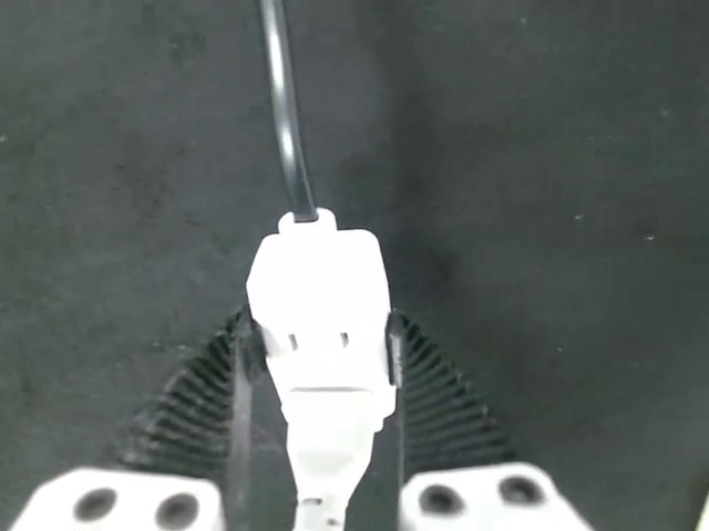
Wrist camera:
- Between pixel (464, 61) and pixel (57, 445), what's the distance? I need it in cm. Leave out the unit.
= 17.8
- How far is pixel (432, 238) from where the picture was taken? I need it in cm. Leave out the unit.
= 16.3
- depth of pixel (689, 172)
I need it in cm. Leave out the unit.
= 16.4
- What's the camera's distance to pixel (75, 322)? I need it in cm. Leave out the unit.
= 15.7
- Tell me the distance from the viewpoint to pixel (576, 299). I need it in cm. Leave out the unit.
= 17.5
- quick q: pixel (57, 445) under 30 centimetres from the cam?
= Yep.
